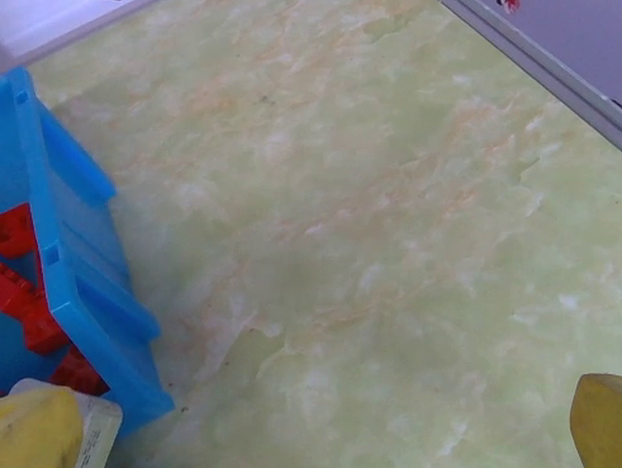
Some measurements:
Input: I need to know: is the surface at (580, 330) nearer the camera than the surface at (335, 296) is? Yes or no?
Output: yes
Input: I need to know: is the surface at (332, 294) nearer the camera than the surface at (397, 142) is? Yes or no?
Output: yes
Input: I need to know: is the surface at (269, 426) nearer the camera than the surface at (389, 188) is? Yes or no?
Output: yes
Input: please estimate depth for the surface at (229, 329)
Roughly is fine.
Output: 33 centimeters
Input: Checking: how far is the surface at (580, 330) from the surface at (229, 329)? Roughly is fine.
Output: 21 centimeters
